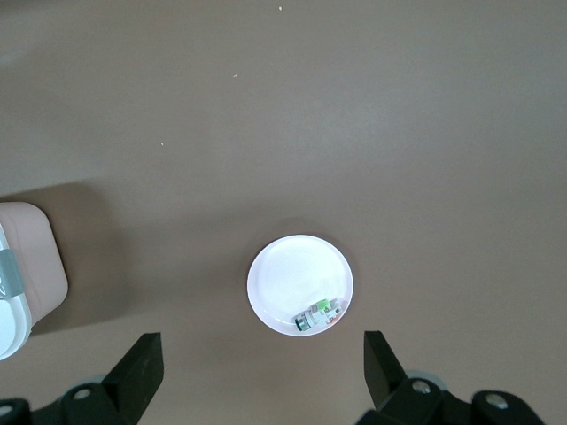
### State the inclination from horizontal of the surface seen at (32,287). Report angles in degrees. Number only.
78

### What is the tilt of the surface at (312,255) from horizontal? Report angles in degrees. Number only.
3

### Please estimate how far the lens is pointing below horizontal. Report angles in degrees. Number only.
82

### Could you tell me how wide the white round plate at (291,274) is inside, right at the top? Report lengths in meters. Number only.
0.171

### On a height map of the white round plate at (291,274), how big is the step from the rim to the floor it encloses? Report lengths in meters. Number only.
0.012

